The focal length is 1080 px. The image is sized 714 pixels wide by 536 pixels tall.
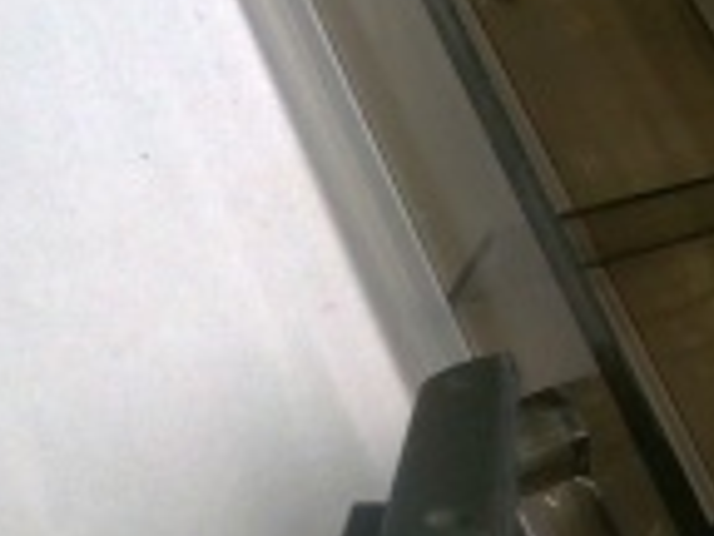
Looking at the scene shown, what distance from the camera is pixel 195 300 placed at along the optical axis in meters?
0.132

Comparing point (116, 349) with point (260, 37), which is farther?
point (260, 37)

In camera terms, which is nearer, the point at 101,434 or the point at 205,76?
the point at 101,434

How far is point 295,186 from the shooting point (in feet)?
0.468

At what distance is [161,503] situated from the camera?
0.120 m

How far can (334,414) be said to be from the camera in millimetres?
129

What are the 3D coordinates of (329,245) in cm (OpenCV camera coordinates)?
(-0.3, -0.3, 14.0)

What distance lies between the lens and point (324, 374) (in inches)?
5.16

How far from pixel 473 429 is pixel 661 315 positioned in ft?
0.184

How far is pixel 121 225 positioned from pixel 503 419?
63mm

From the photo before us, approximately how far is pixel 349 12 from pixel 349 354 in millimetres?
53

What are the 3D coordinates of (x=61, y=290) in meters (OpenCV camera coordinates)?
(-0.033, 0.003, 0.129)

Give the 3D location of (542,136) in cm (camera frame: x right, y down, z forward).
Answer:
(2.6, -1.8, 14.8)

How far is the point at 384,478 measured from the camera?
12.6 cm

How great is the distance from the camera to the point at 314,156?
0.146 m

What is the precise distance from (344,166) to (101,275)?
0.034m

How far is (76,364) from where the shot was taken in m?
0.125

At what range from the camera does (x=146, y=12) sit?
0.150 meters

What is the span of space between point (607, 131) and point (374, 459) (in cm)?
5.7

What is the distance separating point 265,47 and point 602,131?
0.047 metres
